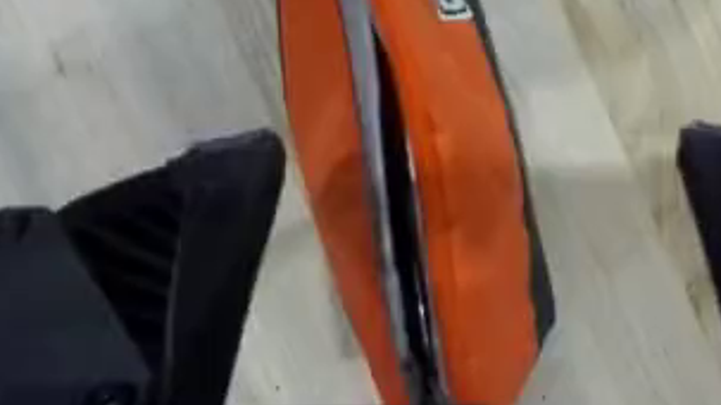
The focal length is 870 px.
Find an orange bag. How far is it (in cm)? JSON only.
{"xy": [405, 139], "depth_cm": 28.5}
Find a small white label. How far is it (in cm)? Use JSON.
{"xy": [453, 5], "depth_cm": 33.6}
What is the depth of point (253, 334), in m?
0.380
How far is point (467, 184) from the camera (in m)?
0.292
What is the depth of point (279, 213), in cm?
38.0
